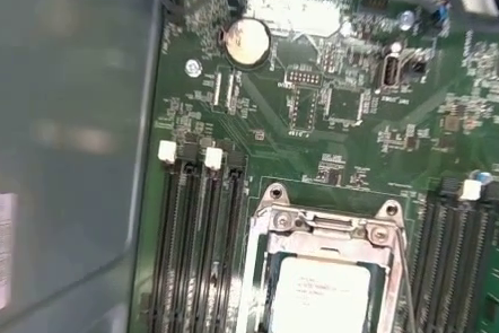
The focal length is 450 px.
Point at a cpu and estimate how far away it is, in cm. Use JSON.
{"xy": [325, 300], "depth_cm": 21.5}
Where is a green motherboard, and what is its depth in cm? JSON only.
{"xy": [339, 107], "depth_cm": 21.3}
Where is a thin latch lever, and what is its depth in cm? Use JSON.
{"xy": [410, 312], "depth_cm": 22.1}
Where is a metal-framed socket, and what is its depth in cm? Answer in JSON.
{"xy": [266, 234], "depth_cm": 21.7}
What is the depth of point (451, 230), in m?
0.216
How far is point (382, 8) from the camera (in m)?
0.206
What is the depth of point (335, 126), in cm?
21.4
